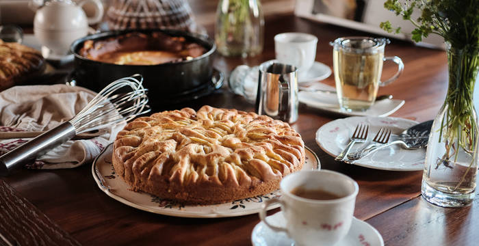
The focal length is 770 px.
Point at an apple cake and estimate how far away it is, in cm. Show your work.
Pixel: (206, 155)
Endpoints: (112, 158), (304, 154)
Apparent size = √((304 − 112)² + (158 − 154)²) = 192 px
Real size ≈ 25.7 cm
Distance = focal length × real size / apparent size = 770 × 25.7 / 192 = 103.1 cm
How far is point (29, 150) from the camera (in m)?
1.077
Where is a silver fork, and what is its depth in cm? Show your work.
Pixel: (373, 146)
Endpoints: (350, 160), (391, 131)
Apparent size = √((391 − 350)² + (160 − 131)²) = 50 px
Real size ≈ 7.6 cm
Distance = focal length × real size / apparent size = 770 × 7.6 / 50 = 117.0 cm
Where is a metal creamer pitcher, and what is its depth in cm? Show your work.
Pixel: (278, 91)
Endpoints: (274, 60), (281, 119)
Apparent size = √((281 − 274)² + (119 − 60)²) = 59 px
Real size ≈ 9.8 cm
Distance = focal length × real size / apparent size = 770 × 9.8 / 59 = 127.9 cm
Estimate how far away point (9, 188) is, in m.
1.059
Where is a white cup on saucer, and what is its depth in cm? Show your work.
Pixel: (296, 50)
Endpoints: (276, 35), (313, 63)
Apparent size = √((313 − 276)² + (63 − 35)²) = 46 px
Real size ≈ 8.9 cm
Distance = focal length × real size / apparent size = 770 × 8.9 / 46 = 149.0 cm
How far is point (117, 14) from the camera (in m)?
1.646
